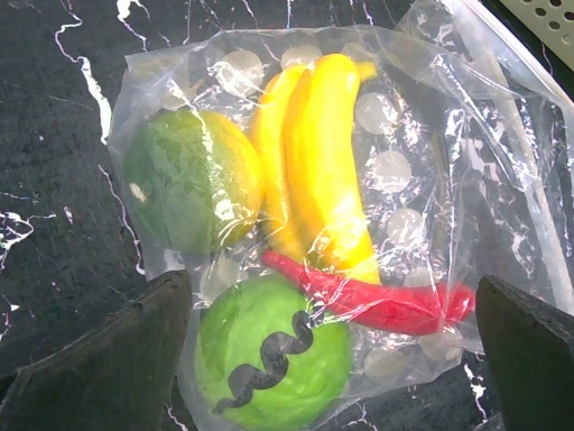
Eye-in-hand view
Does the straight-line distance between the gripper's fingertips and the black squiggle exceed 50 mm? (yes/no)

Yes

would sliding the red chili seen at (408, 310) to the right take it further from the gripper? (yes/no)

Yes

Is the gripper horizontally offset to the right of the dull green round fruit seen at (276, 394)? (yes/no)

Yes

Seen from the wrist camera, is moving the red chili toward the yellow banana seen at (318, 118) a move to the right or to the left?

left

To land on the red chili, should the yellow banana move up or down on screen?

down

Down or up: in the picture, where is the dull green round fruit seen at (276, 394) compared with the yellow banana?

down

